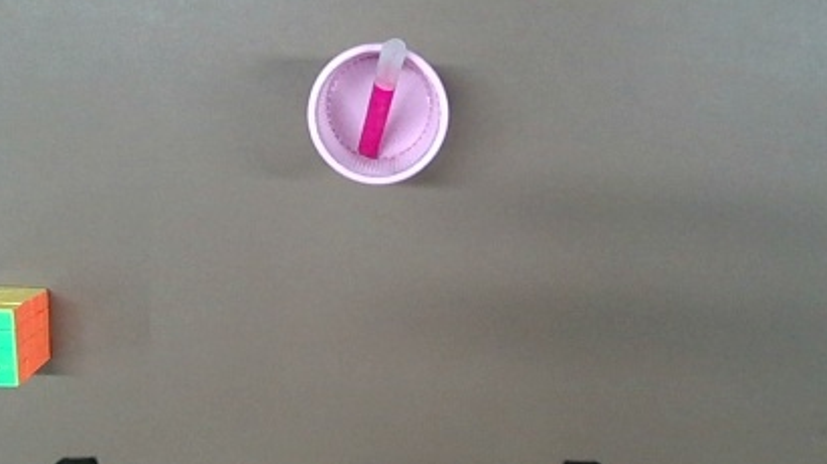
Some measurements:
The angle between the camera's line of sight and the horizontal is 78 degrees.
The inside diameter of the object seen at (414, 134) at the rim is 0.082 m.
